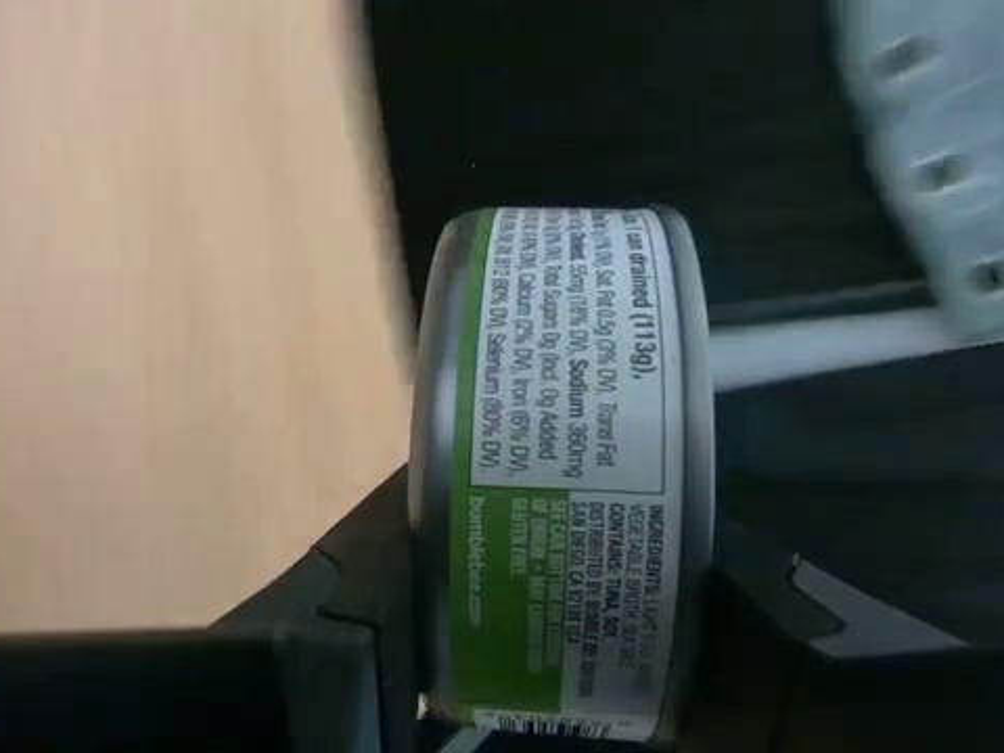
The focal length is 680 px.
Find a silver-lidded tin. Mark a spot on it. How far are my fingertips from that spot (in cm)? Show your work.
Where the fingertips would meet: at (544, 497), depth ≈ 10.9 cm
Silver-lidded tin: at (561, 431), depth ≈ 7.4 cm
Forward = object depth - fingertip depth = 7.4 - 10.9 = -3.5 cm
Right of the fingertips ≈ -0.2 cm
Down from the fingertips ≈ -1.3 cm
Total distance = √(forward² + right² + down²) = √((-3.5)² + (-0.2)² + (-1.3)²) = 3.7 cm
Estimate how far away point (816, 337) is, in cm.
92.5
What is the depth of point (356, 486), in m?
0.253
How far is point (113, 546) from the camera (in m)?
0.168
